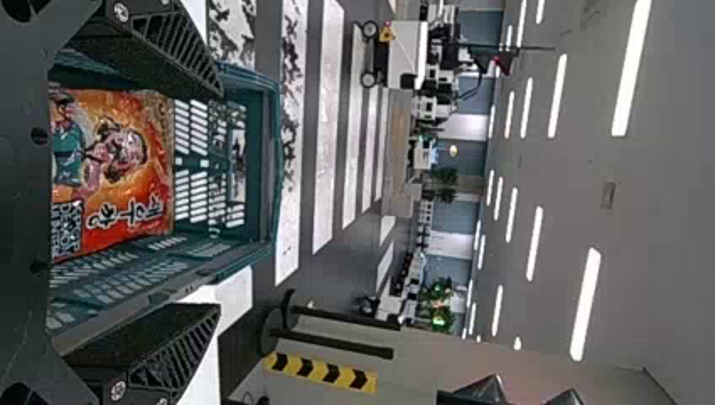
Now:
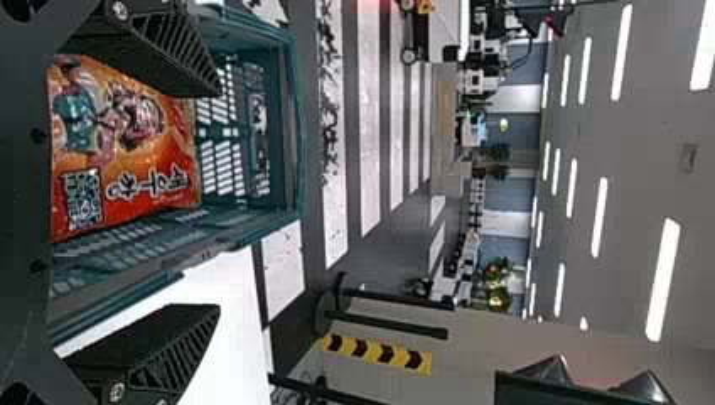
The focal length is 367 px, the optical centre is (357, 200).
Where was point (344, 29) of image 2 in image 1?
[309, 50]
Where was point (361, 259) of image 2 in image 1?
[311, 276]
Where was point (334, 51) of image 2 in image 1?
[297, 70]
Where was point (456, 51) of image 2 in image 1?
[413, 80]
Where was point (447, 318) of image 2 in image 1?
[393, 337]
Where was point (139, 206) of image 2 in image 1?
[115, 235]
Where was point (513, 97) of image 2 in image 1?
[463, 125]
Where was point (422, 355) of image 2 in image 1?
[367, 375]
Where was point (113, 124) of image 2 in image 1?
[100, 157]
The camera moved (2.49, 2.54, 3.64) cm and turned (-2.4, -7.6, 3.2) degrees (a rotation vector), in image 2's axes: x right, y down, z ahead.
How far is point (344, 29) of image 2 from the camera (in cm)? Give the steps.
Match in image 1: (309, 50)
Lens distortion: small
With the camera's turn undone = (309, 50) rotated by (2.4, 7.6, -3.2) degrees = (349, 35)
Disparity in y = 35 − 29 = 6 px, too small to triangulate
Estimated depth ≈ 266.5 cm
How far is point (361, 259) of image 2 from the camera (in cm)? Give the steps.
Match in image 1: (311, 276)
Lens distortion: small
With the camera's turn undone = (311, 276) rotated by (2.4, 7.6, -3.2) degrees = (364, 261)
Disparity in x = 364 − 361 = 3 px, too small to triangulate
Estimated depth ≈ 337.9 cm
